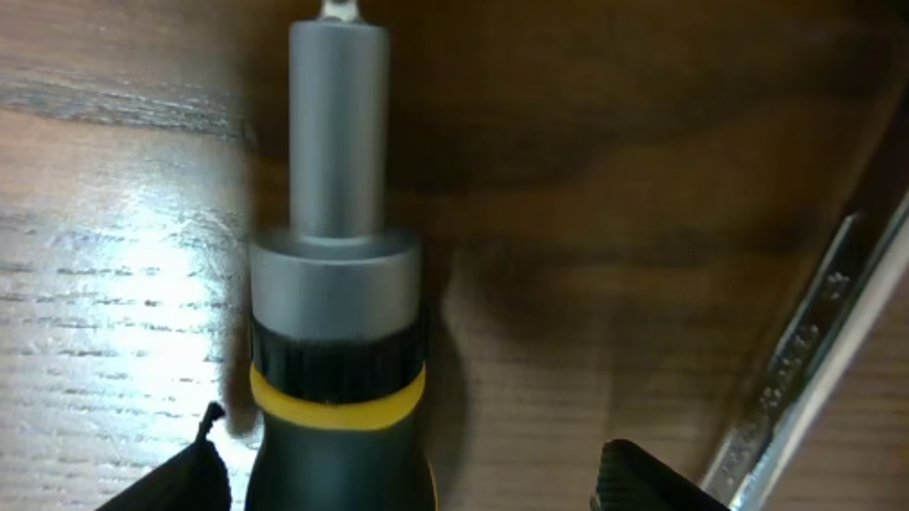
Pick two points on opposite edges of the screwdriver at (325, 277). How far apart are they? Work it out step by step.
Physical span ≈ 2.1 cm
Endpoints: (251, 277), (418, 277)
Span in pixels = 418 - 251 = 167 px
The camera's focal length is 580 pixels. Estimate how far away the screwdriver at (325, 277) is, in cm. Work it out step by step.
Distance from the camera = focal length × physical span / span in pixels = 580 × 2.1 / 167 = 7.3 cm
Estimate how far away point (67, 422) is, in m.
0.103
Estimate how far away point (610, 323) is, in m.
0.098
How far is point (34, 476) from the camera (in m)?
0.108
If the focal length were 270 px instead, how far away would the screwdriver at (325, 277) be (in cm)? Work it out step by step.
Distance from the camera = focal length × physical span / span in pixels = 270 × 2.1 / 167 = 3.4 cm
